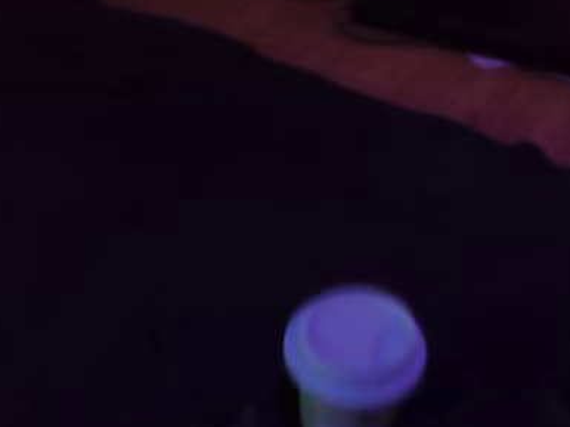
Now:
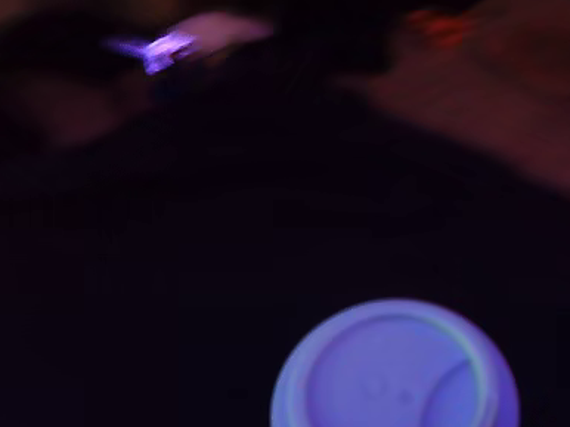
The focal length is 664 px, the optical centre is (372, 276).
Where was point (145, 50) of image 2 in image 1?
out of view
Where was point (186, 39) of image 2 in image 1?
out of view
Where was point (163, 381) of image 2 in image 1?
out of view
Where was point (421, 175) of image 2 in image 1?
[141, 51]
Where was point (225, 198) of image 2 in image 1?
out of view
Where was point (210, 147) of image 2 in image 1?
out of view
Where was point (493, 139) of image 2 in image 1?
[237, 29]
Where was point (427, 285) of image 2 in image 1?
[132, 151]
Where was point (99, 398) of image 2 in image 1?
out of view
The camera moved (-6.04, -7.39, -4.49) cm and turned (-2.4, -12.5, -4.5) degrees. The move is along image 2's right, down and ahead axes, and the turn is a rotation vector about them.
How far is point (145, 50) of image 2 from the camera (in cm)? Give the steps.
Match in image 1: out of view, so can't triangulate
Estimated depth ≈ 50.1 cm
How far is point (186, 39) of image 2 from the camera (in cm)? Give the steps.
Match in image 1: out of view, so can't triangulate
Estimated depth ≈ 50.2 cm
